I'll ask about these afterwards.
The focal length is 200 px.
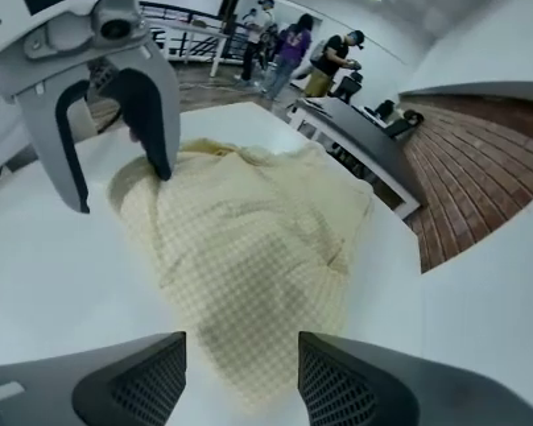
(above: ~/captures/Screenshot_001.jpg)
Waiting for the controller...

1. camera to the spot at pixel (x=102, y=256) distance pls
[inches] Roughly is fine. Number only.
5
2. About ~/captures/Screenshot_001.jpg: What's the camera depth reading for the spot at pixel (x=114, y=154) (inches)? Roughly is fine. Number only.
9
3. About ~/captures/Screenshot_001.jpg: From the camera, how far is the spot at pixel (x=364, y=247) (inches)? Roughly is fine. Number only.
13
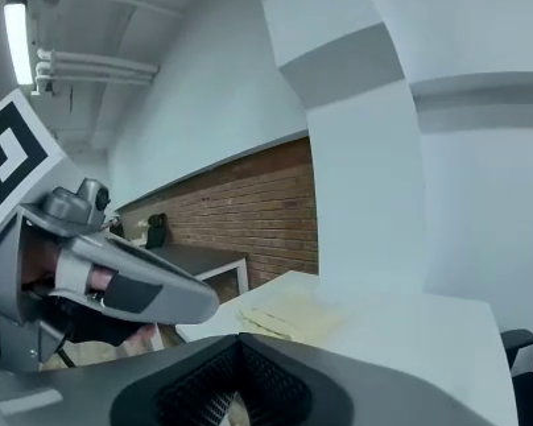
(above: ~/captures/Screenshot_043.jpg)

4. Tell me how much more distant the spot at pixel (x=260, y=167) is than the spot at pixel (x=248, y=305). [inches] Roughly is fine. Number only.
24
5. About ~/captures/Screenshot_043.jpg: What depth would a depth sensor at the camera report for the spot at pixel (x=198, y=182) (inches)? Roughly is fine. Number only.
70
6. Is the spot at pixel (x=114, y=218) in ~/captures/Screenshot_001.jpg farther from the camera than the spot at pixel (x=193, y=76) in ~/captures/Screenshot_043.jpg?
no
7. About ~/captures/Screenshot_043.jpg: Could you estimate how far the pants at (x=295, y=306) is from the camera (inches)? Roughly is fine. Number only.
26
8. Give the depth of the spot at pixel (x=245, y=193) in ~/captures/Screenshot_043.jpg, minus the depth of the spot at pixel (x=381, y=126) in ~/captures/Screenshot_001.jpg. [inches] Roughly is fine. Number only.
-34
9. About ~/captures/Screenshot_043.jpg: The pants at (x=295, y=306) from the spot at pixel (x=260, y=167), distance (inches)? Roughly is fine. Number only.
35
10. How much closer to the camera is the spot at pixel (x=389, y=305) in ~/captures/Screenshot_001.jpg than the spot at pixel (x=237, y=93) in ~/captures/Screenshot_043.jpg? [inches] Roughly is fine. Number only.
35
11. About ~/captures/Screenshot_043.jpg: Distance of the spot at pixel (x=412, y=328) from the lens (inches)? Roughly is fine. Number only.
18
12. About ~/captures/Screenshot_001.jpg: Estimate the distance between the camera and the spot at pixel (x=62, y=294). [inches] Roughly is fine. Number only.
4
